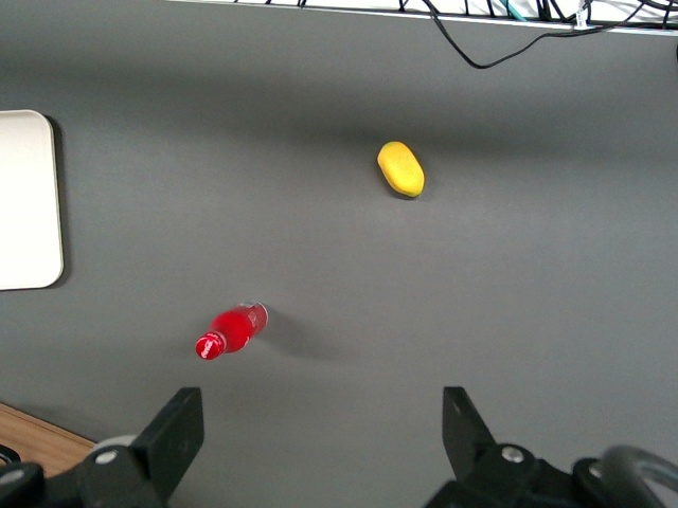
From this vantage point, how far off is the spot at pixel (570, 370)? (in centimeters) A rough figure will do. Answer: The camera is 65 cm from the spot at pixel (570, 370).
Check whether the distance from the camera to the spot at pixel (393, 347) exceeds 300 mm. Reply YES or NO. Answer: YES
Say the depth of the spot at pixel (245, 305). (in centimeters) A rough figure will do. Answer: Its depth is about 63 cm.
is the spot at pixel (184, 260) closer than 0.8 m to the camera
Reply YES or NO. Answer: YES
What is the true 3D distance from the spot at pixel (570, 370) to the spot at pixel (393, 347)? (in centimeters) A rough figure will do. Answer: Approximately 27 cm.
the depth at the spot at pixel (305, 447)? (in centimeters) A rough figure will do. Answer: It's 66 cm away.
